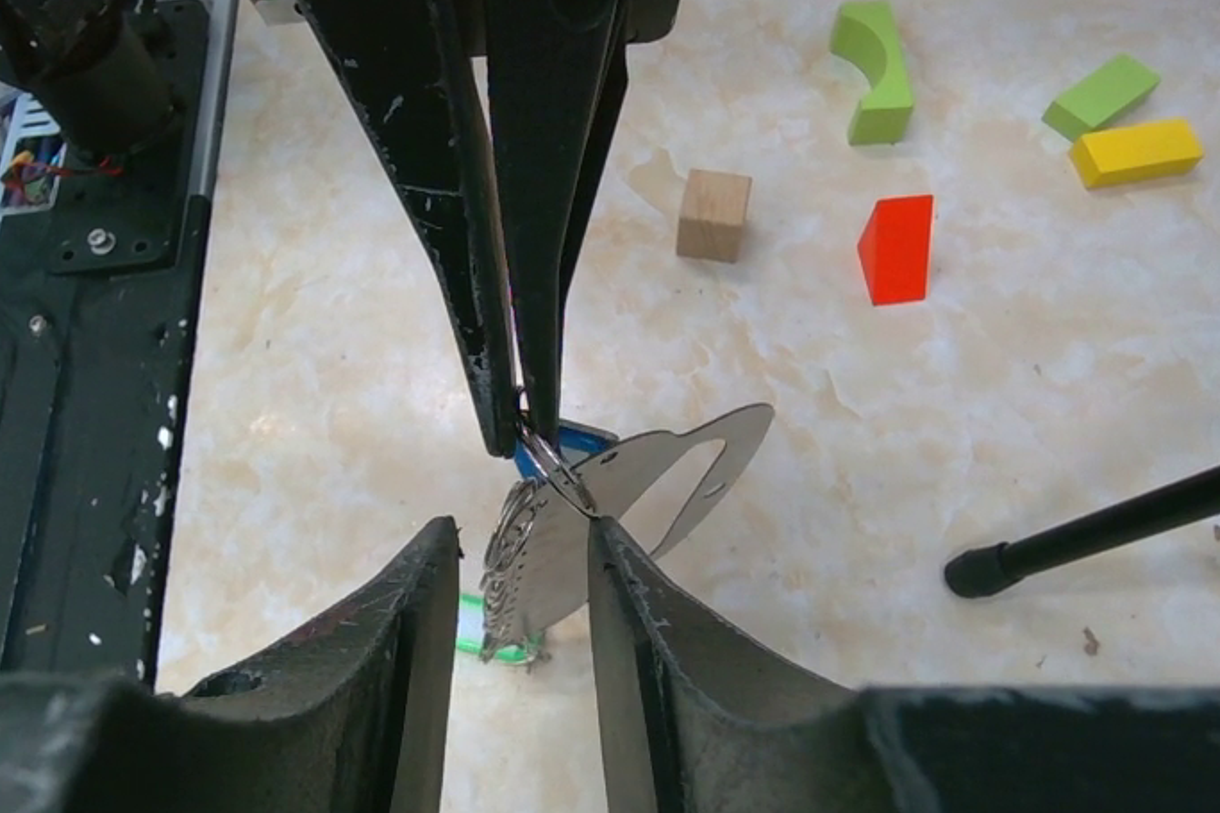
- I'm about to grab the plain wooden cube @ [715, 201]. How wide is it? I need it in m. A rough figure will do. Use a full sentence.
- The plain wooden cube @ [715, 201] is approximately 0.03 m in width.
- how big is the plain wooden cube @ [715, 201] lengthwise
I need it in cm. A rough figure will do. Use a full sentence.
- At its longest, the plain wooden cube @ [715, 201] measures roughly 4 cm.
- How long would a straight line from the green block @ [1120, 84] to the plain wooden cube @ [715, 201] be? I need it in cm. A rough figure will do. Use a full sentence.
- distance from the green block @ [1120, 84] to the plain wooden cube @ [715, 201] is roughly 22 cm
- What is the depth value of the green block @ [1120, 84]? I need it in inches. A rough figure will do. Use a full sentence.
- The camera sees the green block @ [1120, 84] at a depth of 15 in.
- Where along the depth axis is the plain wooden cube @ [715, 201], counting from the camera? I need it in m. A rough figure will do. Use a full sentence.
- The plain wooden cube @ [715, 201] lies at roughly 0.36 m from the camera.
